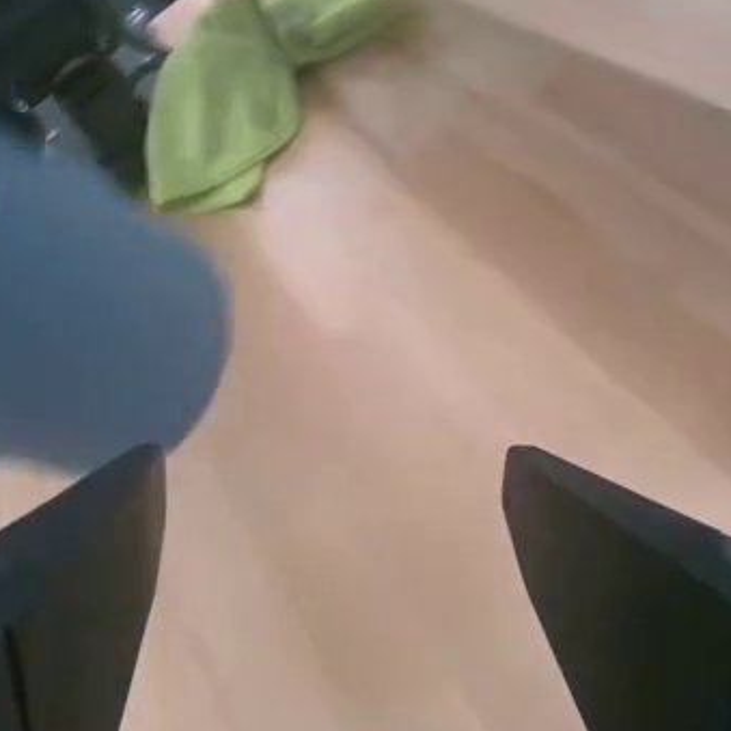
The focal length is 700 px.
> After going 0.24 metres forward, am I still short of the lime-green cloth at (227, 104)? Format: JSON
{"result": true}
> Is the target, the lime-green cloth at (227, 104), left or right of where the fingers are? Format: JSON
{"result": "left"}
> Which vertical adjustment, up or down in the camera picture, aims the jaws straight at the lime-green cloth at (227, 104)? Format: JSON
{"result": "up"}
